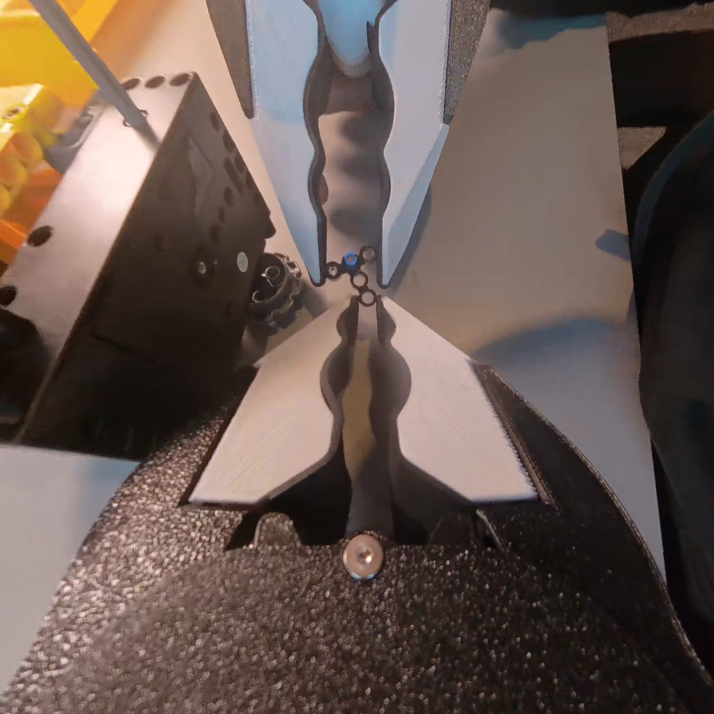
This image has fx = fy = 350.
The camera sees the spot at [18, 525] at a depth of 6.5 inches.
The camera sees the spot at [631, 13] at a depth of 8.5 inches.
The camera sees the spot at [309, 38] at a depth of 4.5 inches.
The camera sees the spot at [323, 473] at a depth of 2.8 inches.
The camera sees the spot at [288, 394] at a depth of 3.5 inches.
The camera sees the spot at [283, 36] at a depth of 4.5 inches.
